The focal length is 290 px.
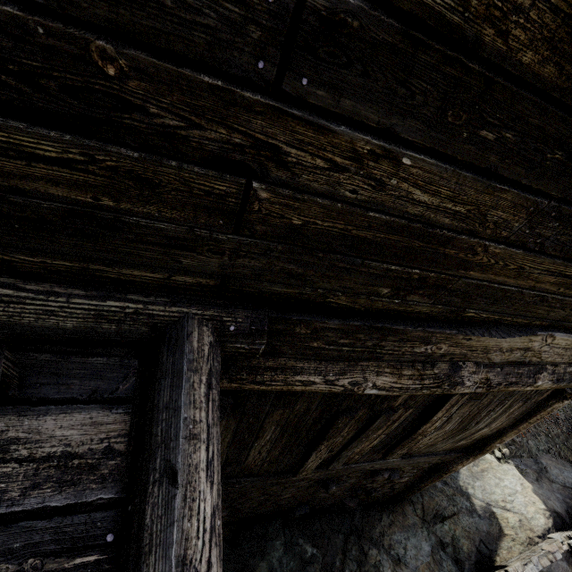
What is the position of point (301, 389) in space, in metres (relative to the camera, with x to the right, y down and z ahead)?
(0.12, 0.82, 2.28)

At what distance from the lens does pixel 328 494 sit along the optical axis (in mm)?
5359

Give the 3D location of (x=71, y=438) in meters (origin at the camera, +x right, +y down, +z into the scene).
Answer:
(-0.96, 0.68, 1.28)

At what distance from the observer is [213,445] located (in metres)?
1.33

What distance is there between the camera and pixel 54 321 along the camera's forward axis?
55.4 inches

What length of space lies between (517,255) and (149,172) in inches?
81.3

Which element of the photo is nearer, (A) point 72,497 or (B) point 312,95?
(B) point 312,95

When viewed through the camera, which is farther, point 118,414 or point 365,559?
point 365,559

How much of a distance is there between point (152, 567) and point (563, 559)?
11.9 metres

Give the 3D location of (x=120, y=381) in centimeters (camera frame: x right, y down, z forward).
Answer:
(-86, 49, 149)

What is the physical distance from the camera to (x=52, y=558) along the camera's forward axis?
106cm

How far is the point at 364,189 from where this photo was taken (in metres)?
1.26

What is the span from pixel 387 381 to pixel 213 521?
1696 mm

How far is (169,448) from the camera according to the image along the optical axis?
48.6 inches

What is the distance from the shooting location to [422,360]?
2.46 metres

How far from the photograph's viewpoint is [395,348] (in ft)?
7.52

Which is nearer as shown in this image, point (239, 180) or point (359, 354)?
point (239, 180)

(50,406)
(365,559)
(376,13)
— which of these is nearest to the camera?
(376,13)

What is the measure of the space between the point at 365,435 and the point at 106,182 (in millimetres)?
3466

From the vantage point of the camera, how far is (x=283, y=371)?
2146 millimetres

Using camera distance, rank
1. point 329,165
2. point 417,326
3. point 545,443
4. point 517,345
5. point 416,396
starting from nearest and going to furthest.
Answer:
point 329,165
point 417,326
point 517,345
point 416,396
point 545,443

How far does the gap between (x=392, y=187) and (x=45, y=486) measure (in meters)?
1.92

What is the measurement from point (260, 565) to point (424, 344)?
5505 mm
